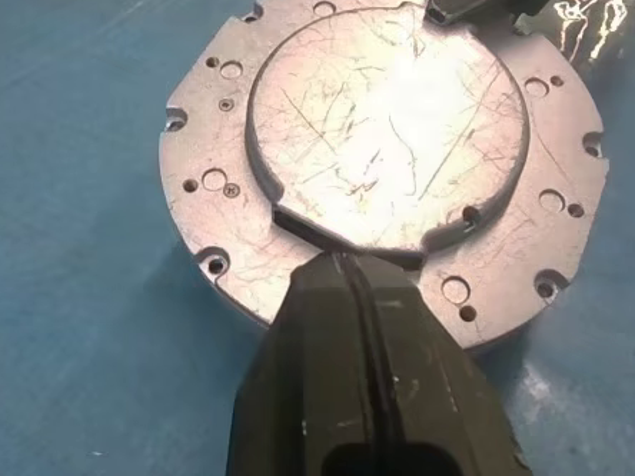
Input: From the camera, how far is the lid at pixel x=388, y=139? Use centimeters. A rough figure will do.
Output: 11 cm or so.
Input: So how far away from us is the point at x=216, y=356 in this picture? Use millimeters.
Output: About 130 mm from the camera.
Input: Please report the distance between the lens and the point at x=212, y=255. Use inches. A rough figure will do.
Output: Roughly 4 in from the viewpoint.
